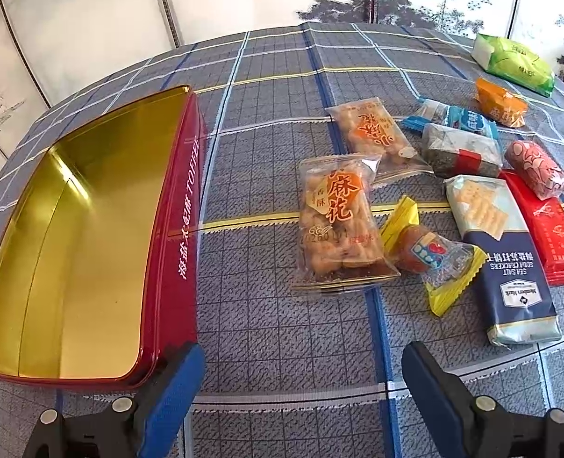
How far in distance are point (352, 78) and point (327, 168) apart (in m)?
0.181

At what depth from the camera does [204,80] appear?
34.1cm

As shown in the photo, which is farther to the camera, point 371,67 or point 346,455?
point 371,67

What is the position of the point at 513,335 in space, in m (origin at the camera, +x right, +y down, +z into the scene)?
(0.119, 0.051, 0.105)

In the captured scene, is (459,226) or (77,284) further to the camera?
(77,284)

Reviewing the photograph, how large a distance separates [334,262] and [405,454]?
103mm

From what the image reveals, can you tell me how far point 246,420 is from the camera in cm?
11.5

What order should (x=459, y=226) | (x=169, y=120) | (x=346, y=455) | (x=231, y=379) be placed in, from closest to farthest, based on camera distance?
1. (x=346, y=455)
2. (x=231, y=379)
3. (x=459, y=226)
4. (x=169, y=120)

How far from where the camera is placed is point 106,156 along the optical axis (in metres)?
0.265

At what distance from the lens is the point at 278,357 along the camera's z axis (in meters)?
0.133

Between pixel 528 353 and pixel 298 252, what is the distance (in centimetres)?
15.4

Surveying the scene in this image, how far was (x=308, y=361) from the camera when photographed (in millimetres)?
130

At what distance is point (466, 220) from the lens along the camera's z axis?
14.9 cm

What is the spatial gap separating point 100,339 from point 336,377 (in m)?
0.148

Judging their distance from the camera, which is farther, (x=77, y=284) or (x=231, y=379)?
(x=77, y=284)

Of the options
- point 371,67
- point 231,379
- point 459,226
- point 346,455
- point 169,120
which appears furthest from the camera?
point 371,67

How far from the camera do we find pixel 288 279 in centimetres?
15.7

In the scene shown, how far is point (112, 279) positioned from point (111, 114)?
0.164 metres

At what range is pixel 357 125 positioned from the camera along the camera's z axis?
20.7cm

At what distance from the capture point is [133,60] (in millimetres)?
631

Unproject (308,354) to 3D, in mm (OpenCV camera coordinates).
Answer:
(13, 61, 132)

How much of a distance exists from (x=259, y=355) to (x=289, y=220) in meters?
0.085

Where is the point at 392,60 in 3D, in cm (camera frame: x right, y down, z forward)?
(14.4, -23.8, 32.8)
